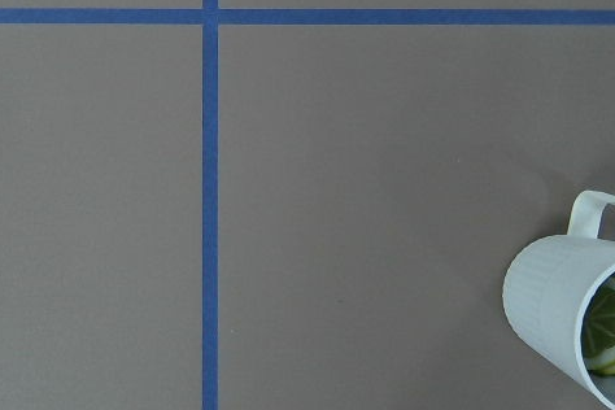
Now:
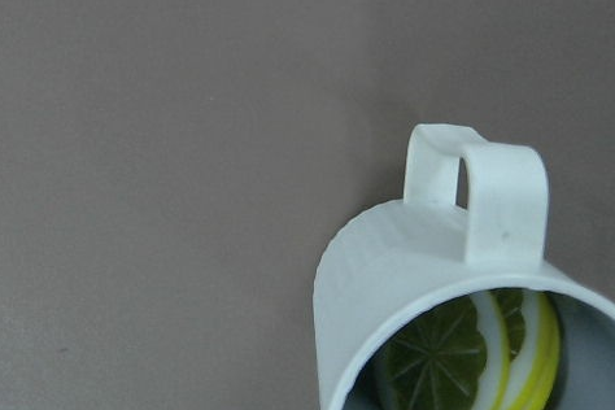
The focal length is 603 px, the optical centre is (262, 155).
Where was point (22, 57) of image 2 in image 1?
[353, 119]
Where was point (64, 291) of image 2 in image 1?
[349, 262]
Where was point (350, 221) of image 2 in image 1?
[531, 244]
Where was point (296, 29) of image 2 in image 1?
[512, 129]
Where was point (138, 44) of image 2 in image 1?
[421, 123]
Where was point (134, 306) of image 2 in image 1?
[390, 278]
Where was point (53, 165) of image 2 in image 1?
[359, 184]
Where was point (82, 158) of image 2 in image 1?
[376, 183]
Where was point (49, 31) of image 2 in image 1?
[372, 107]
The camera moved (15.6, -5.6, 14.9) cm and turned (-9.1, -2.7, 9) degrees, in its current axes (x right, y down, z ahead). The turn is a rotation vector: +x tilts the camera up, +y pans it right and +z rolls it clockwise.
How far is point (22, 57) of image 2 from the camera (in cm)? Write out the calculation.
In image 1: (353, 119)
Lens distortion: small
Without the rotation = (353, 119) rotated by (9.1, 2.7, -9) degrees = (370, 4)
Disparity in x = 370 − 22 = 348 px
Pixels from centre = 370 − 262 = 108 px
Depth = (focal length × move right − pixels from centre × move ahead) ÷ disparity = (603 × 15.6 − 108 × 14.9) ÷ 348 = (9406.8 − 1609.2) ÷ 348 = 7797.6 ÷ 348 = 22.4 cm
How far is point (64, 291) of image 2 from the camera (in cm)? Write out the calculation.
In image 1: (349, 262)
Lens distortion: small
Without the rotation = (349, 262) rotated by (9.1, 2.7, -9) degrees = (385, 149)
Disparity in x = 385 − 64 = 321 px
Pixels from centre = 385 − 262 = 123 px
Depth = (focal length × move right − pixels from centre × move ahead) ÷ disparity = (603 × 15.6 − 123 × 14.9) ÷ 321 = (9406.8 − 1832.7) ÷ 321 = 7574.1 ÷ 321 = 23.6 cm
